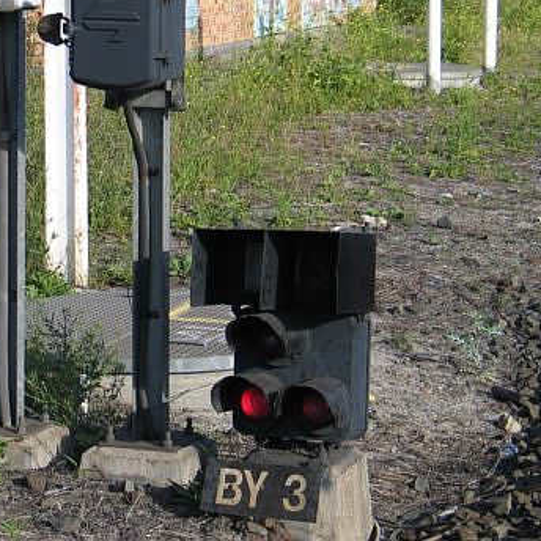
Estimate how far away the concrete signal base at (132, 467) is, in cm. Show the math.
Endpoints: (80, 461), (201, 467)
True span: about 39.0 cm
Span in the image = sqrt((201 - 80)^2 + (467 - 461)^2) = 121 px
Focal length: about 1720 px
Depth = focal length * true span / span in the image = 1720 * 39.0 / 121 = 554.4 cm
